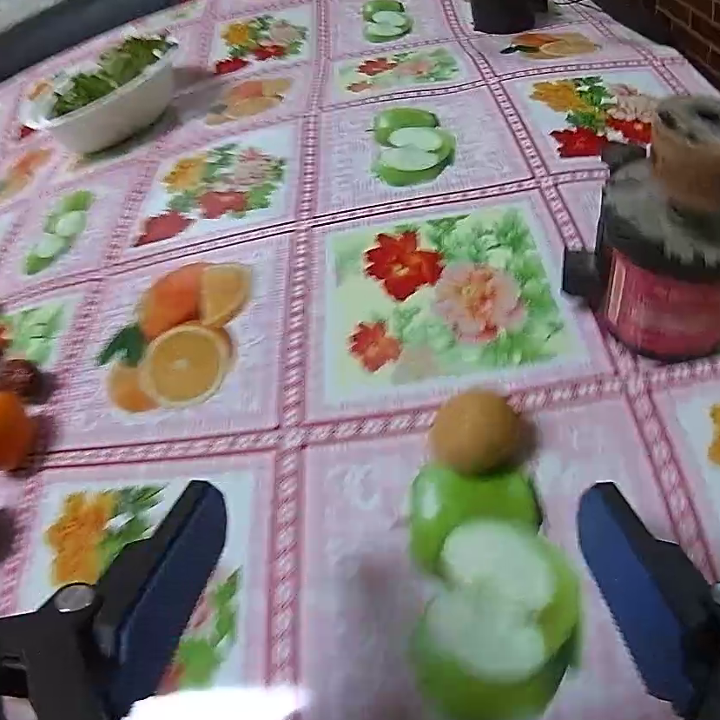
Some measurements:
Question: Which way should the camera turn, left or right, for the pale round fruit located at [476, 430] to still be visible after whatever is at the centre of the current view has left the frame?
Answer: Right

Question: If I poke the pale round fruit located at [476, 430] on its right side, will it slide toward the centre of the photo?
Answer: Yes

